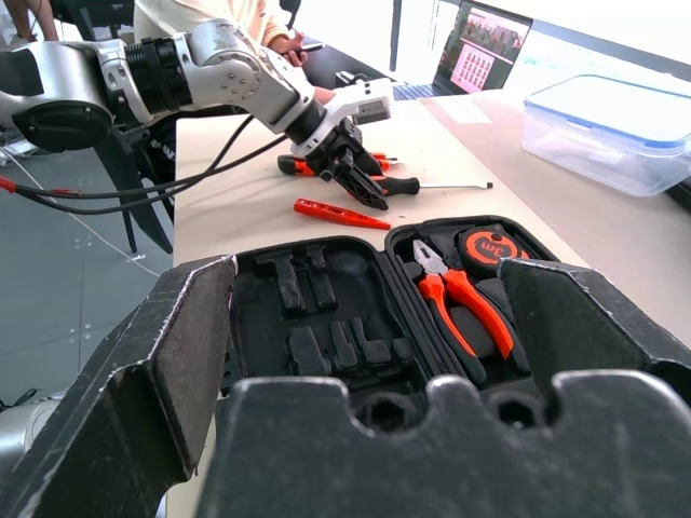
> what is distance of pixel <221, 363> to the camera
Measure in inches. Round it. Digits only.
4
> What depth does the camera see pixel <531, 282> at in inches? Round it. Digits only.
3
> What's the z-distance of pixel <483, 72> from the camera in inches? Round it. Digits only.
41
> farther from camera: pixel <516, 352> than pixel <364, 166>? True or false?
False.
